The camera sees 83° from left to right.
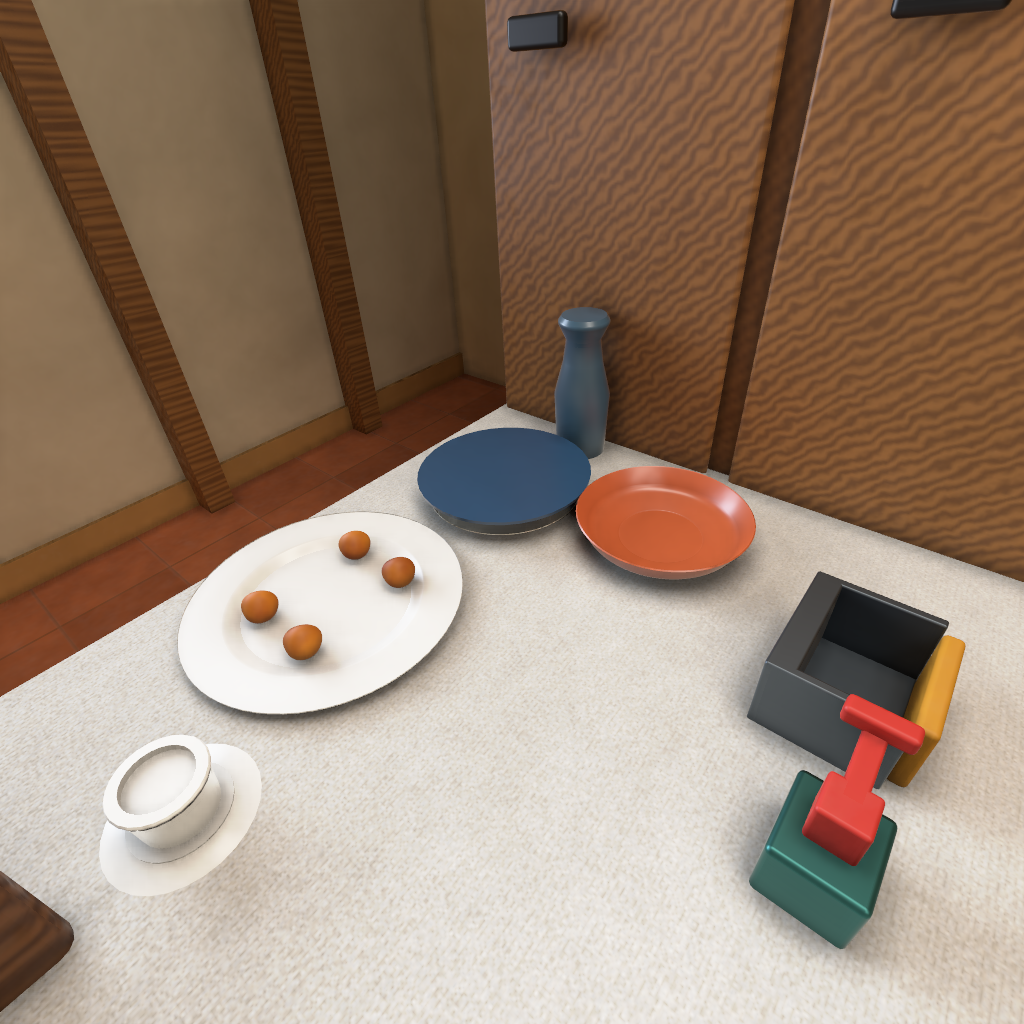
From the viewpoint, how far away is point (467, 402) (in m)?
2.970

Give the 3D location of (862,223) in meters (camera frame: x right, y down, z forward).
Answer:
(0.426, -0.350, 0.706)

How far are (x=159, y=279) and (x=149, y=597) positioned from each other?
1.068 metres

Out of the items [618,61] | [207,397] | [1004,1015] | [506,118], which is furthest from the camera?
[207,397]

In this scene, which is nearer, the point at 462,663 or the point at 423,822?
the point at 423,822

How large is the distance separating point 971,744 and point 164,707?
0.890 m

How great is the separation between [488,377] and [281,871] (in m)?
2.828

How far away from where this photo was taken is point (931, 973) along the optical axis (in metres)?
0.455

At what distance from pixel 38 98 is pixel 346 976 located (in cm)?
208.1

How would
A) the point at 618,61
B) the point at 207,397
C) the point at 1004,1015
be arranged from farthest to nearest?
the point at 207,397 > the point at 618,61 > the point at 1004,1015

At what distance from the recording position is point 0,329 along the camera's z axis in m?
1.695

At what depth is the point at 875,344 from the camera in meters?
0.759

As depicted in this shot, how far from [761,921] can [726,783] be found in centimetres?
11.9

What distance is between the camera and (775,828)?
1.580 ft

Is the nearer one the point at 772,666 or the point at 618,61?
the point at 772,666

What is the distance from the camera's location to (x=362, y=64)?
87.85 inches

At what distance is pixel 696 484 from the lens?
948 millimetres

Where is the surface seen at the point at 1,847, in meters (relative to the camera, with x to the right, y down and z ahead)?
(-0.495, 0.325, 0.564)

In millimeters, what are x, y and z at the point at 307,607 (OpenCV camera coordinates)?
(-284, 132, 806)

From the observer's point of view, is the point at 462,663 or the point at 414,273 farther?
the point at 414,273

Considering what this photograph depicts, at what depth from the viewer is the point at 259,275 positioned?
7.266ft

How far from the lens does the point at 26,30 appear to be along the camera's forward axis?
1.442m

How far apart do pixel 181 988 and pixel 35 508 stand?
6.546 feet
